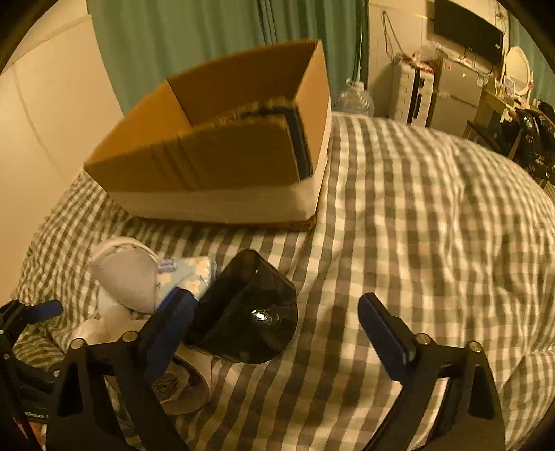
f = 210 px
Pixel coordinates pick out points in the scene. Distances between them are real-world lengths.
Checking: how far is the point at (111,212) from the point at (111,263)? Answer: 0.174 m
How far does the point at (453,278) lie from the point of view of this shot? Answer: 0.120 m
How much deeper does the point at (428,187) sit in the image than the point at (111,263)? Answer: 0.026 m
Which has more distance from the camera: the point at (111,212) or the point at (276,77)? Answer: the point at (111,212)
Depth to the point at (316,61), please. Answer: 0.132 m
Tell me the distance from the viewpoint to the point at (423,246). Answer: 0.136 m
What is the distance between the point at (428,187) and the point at (276,77), measured point to point? Answer: 0.215 m
